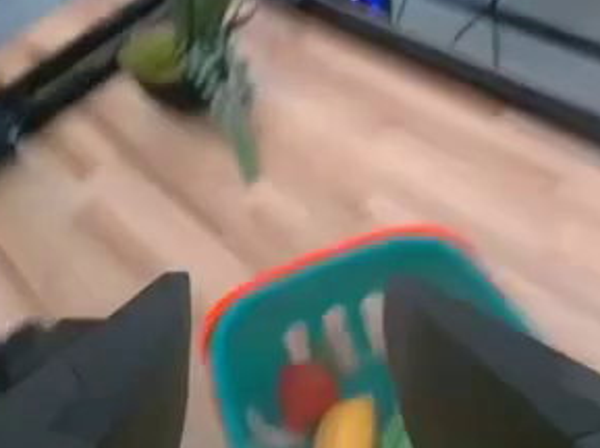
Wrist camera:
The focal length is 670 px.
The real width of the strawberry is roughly 3 cm.
